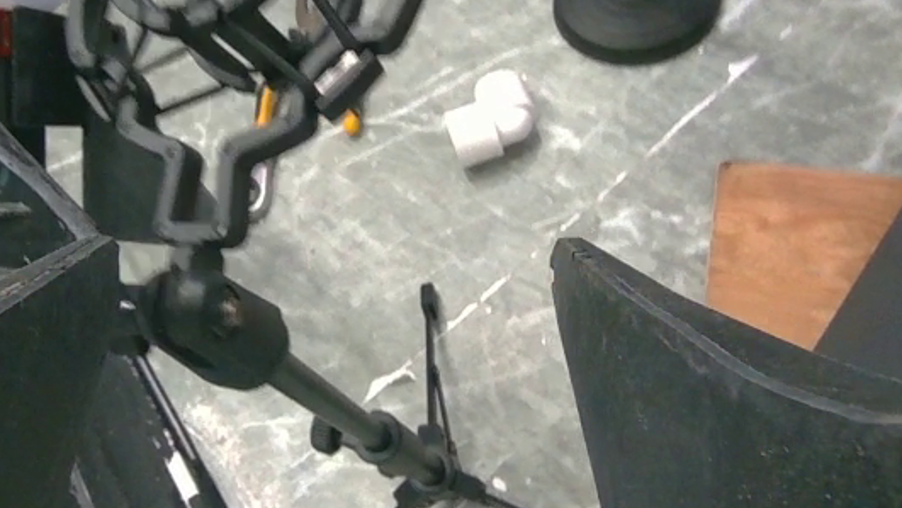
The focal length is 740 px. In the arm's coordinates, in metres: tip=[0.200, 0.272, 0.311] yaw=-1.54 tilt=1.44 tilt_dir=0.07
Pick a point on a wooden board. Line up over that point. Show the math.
Wooden board: at (804, 218)
Going straight down, the gripper lands at: (525, 480)
Error right in the picture ≈ 0.167 m
Error up in the picture ≈ 0.121 m
Picture right, in the arm's axes = (cos(yaw), sin(yaw)) = (cos(-1.54), sin(-1.54)) = (0.031, -1.000)
Picture up, in the arm's axes = (-sin(yaw), cos(yaw)) = (1.000, 0.031)
Move = error right × picture right + error up × picture up = 0.167 × (0.031, -1.000) + 0.121 × (1.000, 0.031) = (0.126, -0.163) m
New position = tip + move = (0.200, 0.272) + (0.126, -0.163) = (0.326, 0.109) m
Distance to move = √(0.126² + (-0.163)²) = 0.206 m
Lined up to begin with (within 0.02 m)? 0.206 ≥ 0.02, so no
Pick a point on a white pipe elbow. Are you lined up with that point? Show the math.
White pipe elbow: at (488, 124)
Going straight down, the gripper lands at: (525, 480)
Error right in the picture ≈ 0.005 m (measured parallel to the ground, though from here the point appears left of the landing spot)
Error up in the picture ≈ 0.203 m
Picture right, in the arm's axes = (cos(yaw), sin(yaw)) = (cos(-1.54), sin(-1.54)) = (0.031, -1.000)
Picture up, in the arm's axes = (-sin(yaw), cos(yaw)) = (1.000, 0.031)
Move = error right × picture right + error up × picture up = 0.005 × (0.031, -1.000) + 0.203 × (1.000, 0.031) = (0.203, 0.001) m
New position = tip + move = (0.200, 0.272) + (0.203, 0.001) = (0.403, 0.273) m
Distance to move = √(0.203² + 0.001²) = 0.203 m
Lined up (within 0.02 m)? 0.203 ≥ 0.02, so no
